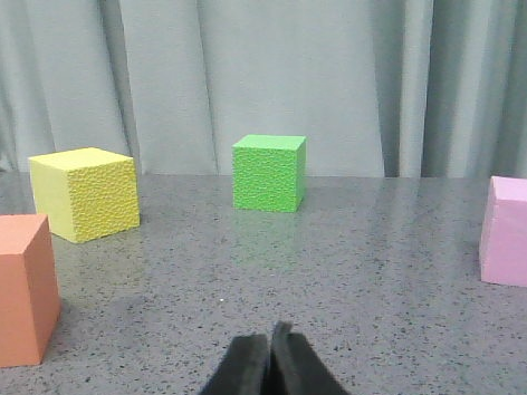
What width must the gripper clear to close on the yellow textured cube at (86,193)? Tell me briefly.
Maybe 3.3 inches.
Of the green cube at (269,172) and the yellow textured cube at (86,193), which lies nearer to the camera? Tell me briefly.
Looks like the yellow textured cube.
